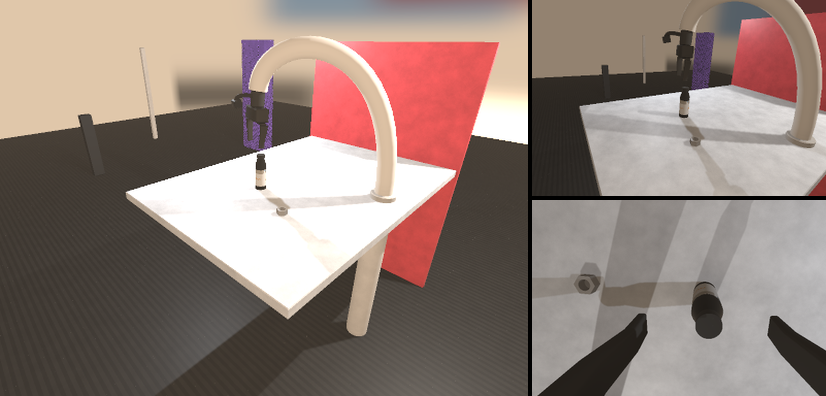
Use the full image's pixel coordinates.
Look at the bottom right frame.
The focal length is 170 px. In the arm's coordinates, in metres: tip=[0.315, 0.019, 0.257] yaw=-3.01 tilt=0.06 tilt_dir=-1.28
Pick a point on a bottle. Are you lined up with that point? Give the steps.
Bottle: pixel (707, 307)
Spot straight below the gripper: (702, 280)
Offset right in the image ~ 0.003 m
Offset up in the image ~ -0.007 m
Image right, in the arm's axes = (cos(yaw), sin(yaw)) = (cos(-3.01), sin(-3.01)) = (-0.991, -0.131)
Image up, in the arm's axes = (-sin(yaw), cos(yaw)) = (0.131, -0.991)
Move = offset right * image right + offset up * image up = 0.003 * (-0.991, -0.131) + (-0.007) * (0.131, -0.991) = (-0.004, 0.007) m
Target = tip + move = (0.315, 0.019) + (-0.004, 0.007) = (0.311, 0.026) m
Length of the move = sqrt((-0.004)**2 + 0.007**2) = 0.008 m
Lined up (within 0.02 m)? 0.008 < 0.02, so yes
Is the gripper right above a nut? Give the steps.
Nut: pixel (583, 287)
Spot straight below the gripper: (702, 280)
Offset right in the image ~ -0.215 m
Offset up in the image ~ -0.016 m
Image right, in the arm's axes = (cos(yaw), sin(yaw)) = (cos(-3.01), sin(-3.01)) = (-0.991, -0.131)
Image up, in the arm's axes = (-sin(yaw), cos(yaw)) = (0.131, -0.991)
Move = offset right * image right + offset up * image up = -0.215 * (-0.991, -0.131) + (-0.016) * (0.131, -0.991) = (0.211, 0.044) m
Target = tip + move = (0.315, 0.019) + (0.211, 0.044) = (0.526, 0.063) m
Length of the move = sqrt(0.211**2 + 0.044**2) = 0.216 m
Lined up (within 0.02 m)? 0.216 >= 0.02, so no
